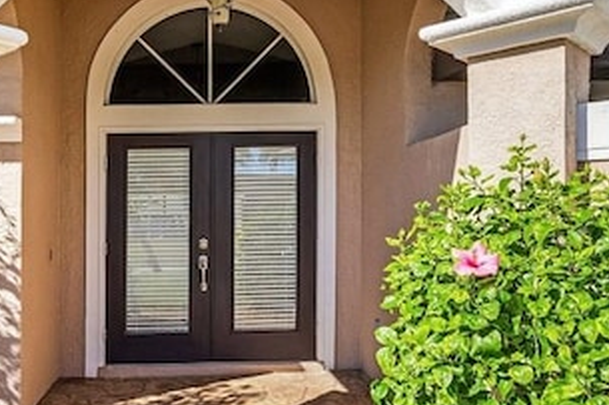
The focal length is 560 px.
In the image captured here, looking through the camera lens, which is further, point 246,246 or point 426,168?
point 246,246

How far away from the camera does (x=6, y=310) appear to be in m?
5.47

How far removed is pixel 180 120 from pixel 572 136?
5.09 metres

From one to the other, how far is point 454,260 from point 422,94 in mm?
4099

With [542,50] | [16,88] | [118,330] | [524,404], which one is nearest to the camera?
[524,404]

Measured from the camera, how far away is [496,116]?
414cm

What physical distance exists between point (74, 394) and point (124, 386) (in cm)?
62

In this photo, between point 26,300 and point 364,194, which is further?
point 364,194

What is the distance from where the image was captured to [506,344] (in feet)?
8.18

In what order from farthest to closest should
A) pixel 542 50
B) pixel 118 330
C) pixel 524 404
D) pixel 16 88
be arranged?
pixel 118 330, pixel 16 88, pixel 542 50, pixel 524 404

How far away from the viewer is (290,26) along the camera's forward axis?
25.8 ft

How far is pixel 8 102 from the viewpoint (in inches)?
215

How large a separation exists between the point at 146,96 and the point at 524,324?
630 centimetres

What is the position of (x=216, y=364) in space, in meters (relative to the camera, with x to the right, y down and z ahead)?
(-1.26, 2.27, 7.67)

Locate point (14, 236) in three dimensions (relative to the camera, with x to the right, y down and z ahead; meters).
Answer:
(-3.06, 0.36, 5.51)

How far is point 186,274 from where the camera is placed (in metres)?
7.71

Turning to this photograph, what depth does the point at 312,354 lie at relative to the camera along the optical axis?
26.0ft

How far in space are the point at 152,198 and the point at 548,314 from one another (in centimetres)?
605

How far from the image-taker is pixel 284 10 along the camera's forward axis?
780 centimetres

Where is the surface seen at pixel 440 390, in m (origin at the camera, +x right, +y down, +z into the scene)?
(0.56, 0.80, 2.46)

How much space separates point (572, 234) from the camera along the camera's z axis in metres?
2.80

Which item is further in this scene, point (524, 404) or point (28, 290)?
point (28, 290)

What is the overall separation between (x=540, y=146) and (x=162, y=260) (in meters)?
5.25
